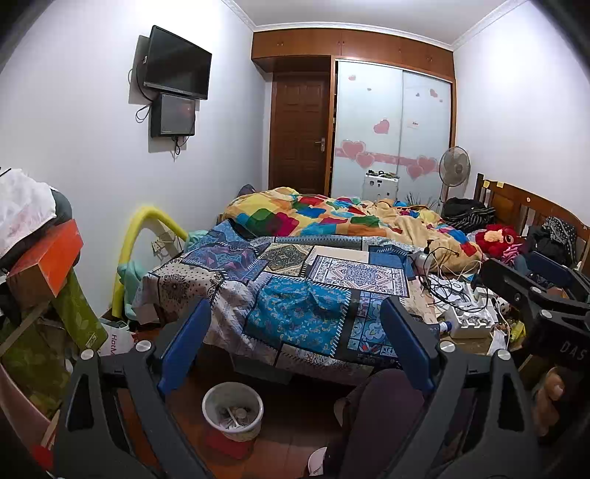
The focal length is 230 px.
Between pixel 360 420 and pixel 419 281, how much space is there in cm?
63.3

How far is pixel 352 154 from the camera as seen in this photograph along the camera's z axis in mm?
2356

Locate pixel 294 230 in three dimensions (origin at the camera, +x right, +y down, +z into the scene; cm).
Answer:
(-0.4, -3.6, 107.3)

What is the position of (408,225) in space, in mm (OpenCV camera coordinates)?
(576, -61, 1049)

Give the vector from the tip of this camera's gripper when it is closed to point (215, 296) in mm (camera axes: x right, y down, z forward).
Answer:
(-212, 122, 430)

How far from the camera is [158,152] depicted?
117.7 cm

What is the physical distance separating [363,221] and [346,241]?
14.8 centimetres

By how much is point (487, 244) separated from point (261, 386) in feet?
4.62

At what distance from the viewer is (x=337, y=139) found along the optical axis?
2.32m

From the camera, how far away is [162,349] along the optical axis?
0.09 m

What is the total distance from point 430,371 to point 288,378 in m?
0.85

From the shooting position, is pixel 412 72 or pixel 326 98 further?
pixel 326 98

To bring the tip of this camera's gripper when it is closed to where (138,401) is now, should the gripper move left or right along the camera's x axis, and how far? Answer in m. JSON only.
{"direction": "left", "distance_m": 0.060}

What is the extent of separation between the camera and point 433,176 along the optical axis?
225.3cm

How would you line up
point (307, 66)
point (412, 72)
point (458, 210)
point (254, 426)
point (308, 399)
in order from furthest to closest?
point (307, 66)
point (412, 72)
point (458, 210)
point (308, 399)
point (254, 426)

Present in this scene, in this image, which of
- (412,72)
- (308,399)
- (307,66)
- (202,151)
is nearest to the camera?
(308,399)

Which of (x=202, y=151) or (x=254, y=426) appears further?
(x=202, y=151)

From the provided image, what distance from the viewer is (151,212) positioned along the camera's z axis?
1.16 metres

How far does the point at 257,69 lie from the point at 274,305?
3.01 m

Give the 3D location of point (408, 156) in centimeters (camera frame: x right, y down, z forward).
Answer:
(128.6, -92.8, 224.2)

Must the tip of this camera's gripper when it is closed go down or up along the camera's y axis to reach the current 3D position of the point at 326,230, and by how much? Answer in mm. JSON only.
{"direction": "up", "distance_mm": 68}

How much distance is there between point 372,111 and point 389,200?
1213 mm

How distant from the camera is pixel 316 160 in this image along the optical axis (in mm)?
3046

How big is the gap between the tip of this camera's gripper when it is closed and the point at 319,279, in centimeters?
55.4

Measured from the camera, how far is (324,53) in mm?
1932

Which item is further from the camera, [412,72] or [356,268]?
[412,72]

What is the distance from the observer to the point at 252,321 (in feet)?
1.84
